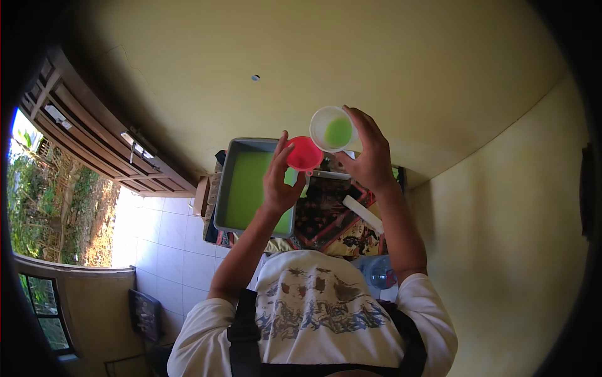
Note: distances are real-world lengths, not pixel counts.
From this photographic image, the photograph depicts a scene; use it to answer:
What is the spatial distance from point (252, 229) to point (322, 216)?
0.473 m

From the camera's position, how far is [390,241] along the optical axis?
389 mm

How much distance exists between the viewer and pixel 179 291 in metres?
1.232

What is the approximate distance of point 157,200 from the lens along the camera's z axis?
1.511 m

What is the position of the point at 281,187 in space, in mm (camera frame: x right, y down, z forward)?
(-41, -6, 395)

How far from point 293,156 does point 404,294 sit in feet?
1.232

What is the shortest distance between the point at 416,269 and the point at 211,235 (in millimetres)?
779

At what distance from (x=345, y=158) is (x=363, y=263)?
132.3 centimetres

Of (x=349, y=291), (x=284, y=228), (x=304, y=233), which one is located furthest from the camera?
(x=304, y=233)

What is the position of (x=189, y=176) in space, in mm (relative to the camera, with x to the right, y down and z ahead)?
(-753, -95, 1128)

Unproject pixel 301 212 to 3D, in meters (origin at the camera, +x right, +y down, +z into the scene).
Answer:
(-0.001, 0.096, 0.844)

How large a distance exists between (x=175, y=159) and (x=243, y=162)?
0.479 metres

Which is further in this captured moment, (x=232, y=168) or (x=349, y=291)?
(x=232, y=168)

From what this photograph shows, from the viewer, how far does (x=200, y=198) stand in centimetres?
117.3

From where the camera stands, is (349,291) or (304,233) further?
(304,233)

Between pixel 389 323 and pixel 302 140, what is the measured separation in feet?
1.233

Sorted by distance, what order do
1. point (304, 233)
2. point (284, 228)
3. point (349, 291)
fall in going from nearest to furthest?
point (349, 291) < point (284, 228) < point (304, 233)

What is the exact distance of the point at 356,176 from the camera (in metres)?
0.339

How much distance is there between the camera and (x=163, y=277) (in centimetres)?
129.7

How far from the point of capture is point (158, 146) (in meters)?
0.771

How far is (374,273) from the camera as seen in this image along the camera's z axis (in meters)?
1.147

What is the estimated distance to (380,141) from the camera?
311mm
